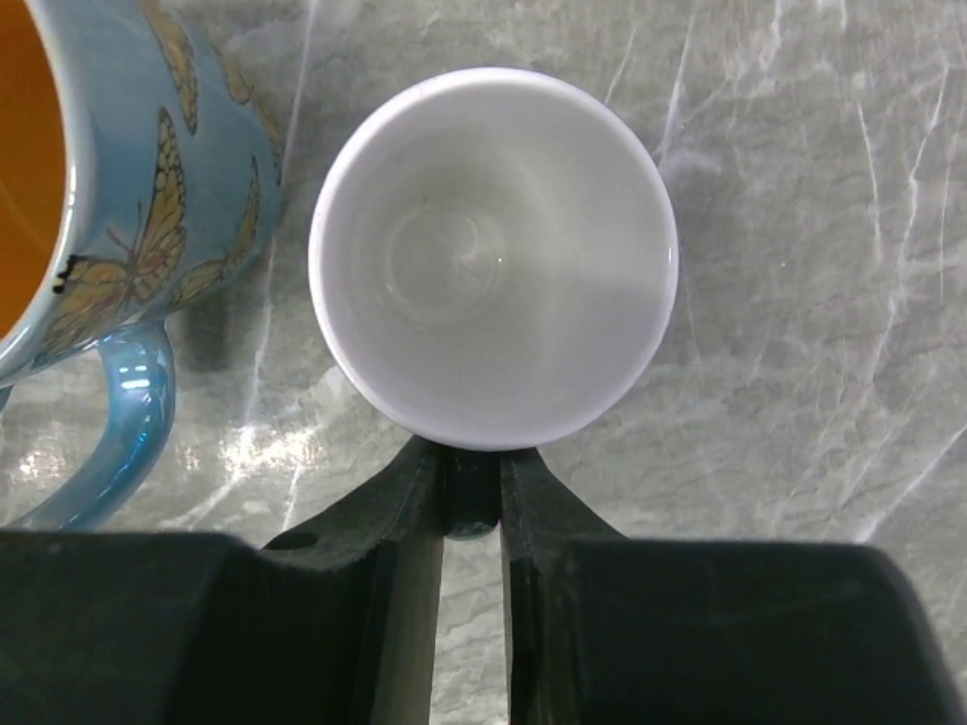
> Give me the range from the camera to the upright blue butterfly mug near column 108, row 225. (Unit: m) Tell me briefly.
The camera is 0.085 m from the upright blue butterfly mug near column 108, row 225.
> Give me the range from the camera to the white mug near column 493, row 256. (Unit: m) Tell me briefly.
The camera is 0.174 m from the white mug near column 493, row 256.
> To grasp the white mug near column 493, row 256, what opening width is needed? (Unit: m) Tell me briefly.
I'd estimate 0.064 m.
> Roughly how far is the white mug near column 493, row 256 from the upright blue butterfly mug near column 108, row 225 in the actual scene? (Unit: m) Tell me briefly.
About 0.105 m, straight-line.
